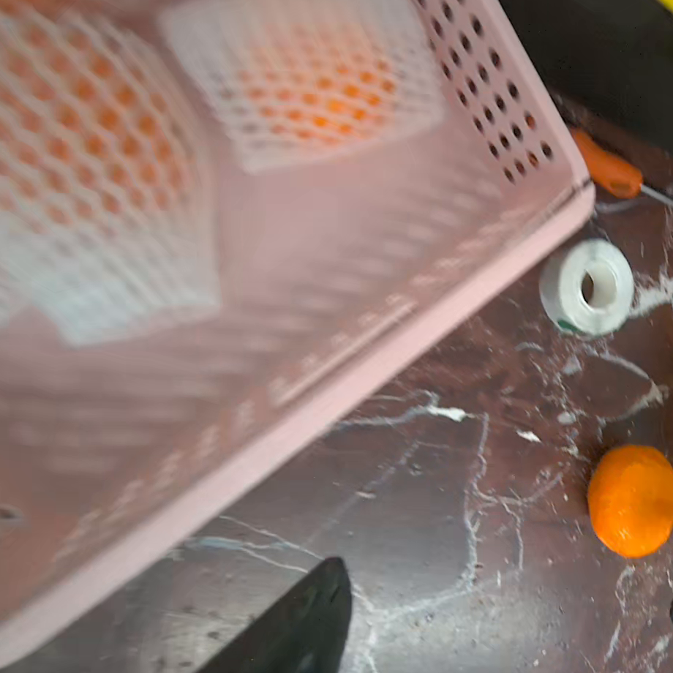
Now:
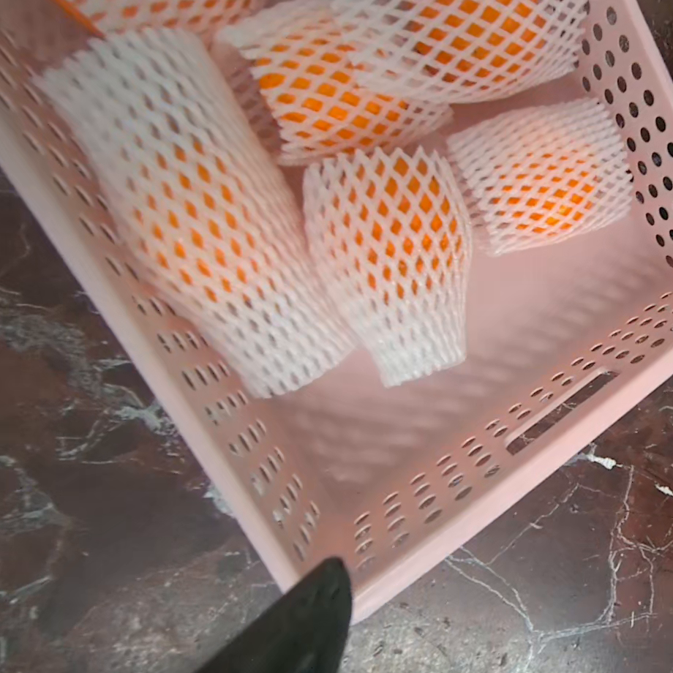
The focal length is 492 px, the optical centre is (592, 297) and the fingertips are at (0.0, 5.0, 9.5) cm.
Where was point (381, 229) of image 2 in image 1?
[5, 124]
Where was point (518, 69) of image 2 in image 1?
out of view
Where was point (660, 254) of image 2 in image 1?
[496, 167]
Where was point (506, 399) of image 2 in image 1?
[301, 351]
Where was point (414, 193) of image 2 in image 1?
[60, 74]
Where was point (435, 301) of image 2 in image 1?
[127, 227]
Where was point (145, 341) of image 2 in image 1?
out of view
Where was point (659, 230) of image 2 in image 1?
[489, 136]
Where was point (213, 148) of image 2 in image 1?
out of view
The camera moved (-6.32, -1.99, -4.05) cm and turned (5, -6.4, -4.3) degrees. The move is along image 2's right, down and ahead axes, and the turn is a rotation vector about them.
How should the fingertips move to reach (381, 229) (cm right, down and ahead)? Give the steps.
Same point in image 1: (5, 124)
Lens distortion: small
Corrected for the turn = (5, 124) rotated by (-5, 6.4, 4.3) degrees = (147, 152)
Parallax in x = 147 - 381 = -234 px
Pixels from centre = 147 - 592 = -445 px
Depth = (focal length * move right - pixels from centre * move ahead) / parallax = (492 * (-6.32) - (-445) * (-4.05)) / (-234) = (-3109.44 - 1802.25) / (-234) = -4911.69 / (-234) = 21.0 cm
Right of the camera: about -9.0 cm
Down from the camera: about -2.7 cm
From the fingertips = (right, down, depth) - fingertips = (-9.0, -2.7, 21.0) - (0.0, 5.0, 9.5) = (-9.0, -7.7, 11.5) cm
Between the fingers? no
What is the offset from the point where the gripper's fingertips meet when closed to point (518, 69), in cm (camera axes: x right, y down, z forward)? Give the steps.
Same point in image 1: out of view, so can't triangulate
Estimated depth: about 25.3 cm
Right of the camera: about -3.8 cm
Down from the camera: about -11.0 cm
From the fingertips = (right, down, depth) - fingertips = (-3.8, -11.0, 25.3) - (0.0, 5.0, 9.5) = (-3.8, -16.0, 15.8) cm
Between the fingers? no
